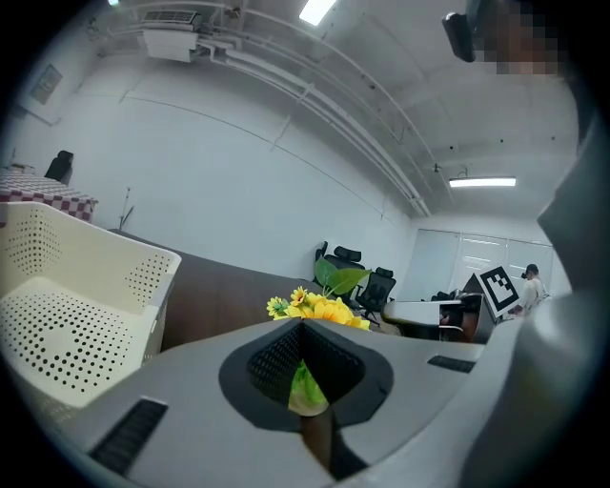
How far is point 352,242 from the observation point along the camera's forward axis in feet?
7.849

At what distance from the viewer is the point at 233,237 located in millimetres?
1611

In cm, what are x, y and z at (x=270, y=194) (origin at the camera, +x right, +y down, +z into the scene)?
(-44.4, -62.0, 173.1)

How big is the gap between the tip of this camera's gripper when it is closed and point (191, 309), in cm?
33.1

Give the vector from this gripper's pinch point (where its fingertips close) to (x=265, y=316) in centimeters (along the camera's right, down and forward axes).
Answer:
(-12.0, 15.1, 25.9)

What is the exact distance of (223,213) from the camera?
152.6 centimetres

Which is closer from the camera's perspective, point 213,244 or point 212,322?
point 212,322

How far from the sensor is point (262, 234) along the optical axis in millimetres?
1760

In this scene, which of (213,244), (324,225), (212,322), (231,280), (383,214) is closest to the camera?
(212,322)

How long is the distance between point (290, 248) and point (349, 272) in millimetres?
1713

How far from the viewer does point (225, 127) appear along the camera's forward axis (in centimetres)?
135.2

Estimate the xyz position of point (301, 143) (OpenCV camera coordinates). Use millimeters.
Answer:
(-54, -1436, 1805)

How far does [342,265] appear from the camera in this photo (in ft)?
5.331

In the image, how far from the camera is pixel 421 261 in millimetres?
2794

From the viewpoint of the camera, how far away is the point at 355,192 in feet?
7.630

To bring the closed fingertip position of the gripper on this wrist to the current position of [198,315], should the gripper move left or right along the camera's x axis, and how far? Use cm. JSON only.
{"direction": "left", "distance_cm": 25.0}

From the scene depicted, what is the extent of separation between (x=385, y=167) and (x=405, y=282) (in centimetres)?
260.0

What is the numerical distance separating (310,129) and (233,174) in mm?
1341

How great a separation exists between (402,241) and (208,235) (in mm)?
3901

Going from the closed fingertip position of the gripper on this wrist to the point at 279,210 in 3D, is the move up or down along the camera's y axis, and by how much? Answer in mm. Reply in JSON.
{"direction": "up", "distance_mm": 490}

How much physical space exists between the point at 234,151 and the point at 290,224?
46.02 inches

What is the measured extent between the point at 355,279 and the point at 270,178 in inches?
70.56

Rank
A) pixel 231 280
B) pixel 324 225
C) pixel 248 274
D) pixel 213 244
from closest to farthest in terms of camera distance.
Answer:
1. pixel 231 280
2. pixel 248 274
3. pixel 213 244
4. pixel 324 225

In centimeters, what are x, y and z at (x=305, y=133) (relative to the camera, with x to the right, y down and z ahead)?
(0.0, -161.8, 180.8)

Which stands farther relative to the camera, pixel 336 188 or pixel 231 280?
pixel 336 188

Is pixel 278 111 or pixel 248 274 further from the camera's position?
pixel 278 111

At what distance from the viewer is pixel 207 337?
0.214 m
